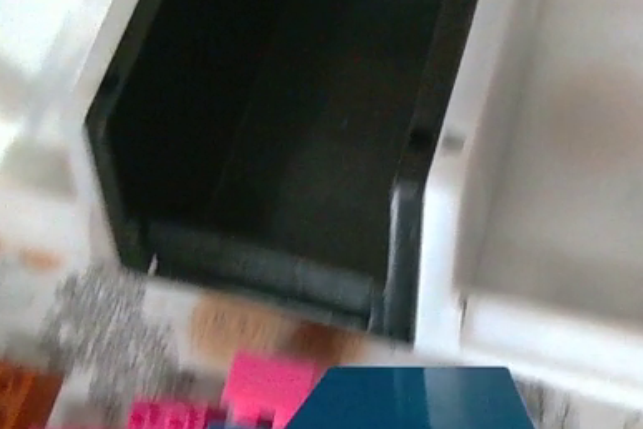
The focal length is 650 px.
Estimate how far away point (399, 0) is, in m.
0.303
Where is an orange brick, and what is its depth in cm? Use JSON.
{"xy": [4, 399], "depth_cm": 25.8}
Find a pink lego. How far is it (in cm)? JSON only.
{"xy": [266, 388], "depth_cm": 22.7}
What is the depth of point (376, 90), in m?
0.290
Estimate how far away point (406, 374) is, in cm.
10.1
